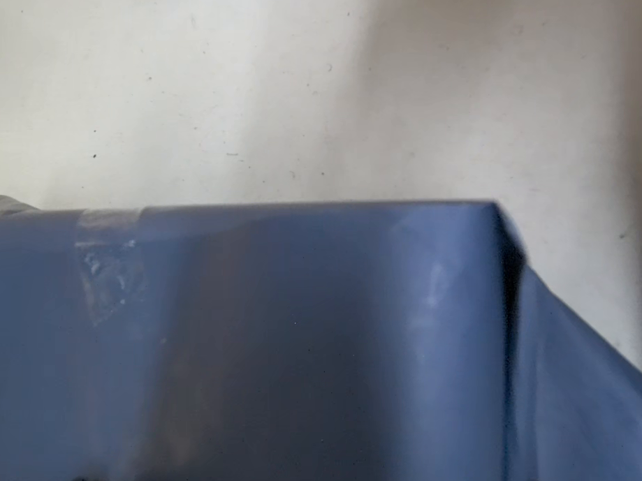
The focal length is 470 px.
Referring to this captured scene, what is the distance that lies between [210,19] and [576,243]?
0.176 meters

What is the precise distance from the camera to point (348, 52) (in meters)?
0.176

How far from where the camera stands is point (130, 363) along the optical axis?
9.4cm

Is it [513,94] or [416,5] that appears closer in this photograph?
[513,94]

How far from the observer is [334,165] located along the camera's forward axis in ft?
0.561

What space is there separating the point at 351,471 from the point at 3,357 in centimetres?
9.3

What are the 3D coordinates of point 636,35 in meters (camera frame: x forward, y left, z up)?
(0.133, -0.088, 0.054)

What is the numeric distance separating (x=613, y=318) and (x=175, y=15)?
218 mm

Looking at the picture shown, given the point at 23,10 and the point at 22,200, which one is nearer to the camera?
the point at 22,200

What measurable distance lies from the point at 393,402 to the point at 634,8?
13.2cm

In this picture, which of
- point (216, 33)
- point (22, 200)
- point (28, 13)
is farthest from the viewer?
point (28, 13)

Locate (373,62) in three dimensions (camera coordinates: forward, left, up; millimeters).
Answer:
(171, -19, 60)

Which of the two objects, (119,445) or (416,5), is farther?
(416,5)

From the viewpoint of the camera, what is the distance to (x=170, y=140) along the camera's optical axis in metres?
0.214

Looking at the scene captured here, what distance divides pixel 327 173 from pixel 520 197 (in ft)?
0.218

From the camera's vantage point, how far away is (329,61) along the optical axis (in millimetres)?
180

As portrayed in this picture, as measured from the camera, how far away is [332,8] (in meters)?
0.184

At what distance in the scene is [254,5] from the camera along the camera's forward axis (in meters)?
0.203

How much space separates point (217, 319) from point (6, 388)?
6.6 cm

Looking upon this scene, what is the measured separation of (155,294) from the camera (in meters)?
0.093

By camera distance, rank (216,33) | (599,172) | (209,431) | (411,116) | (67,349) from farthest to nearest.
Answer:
(216,33) > (411,116) > (599,172) > (67,349) > (209,431)

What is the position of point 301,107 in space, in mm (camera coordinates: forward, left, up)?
(183, 8, 48)

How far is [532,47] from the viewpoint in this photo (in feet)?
0.477
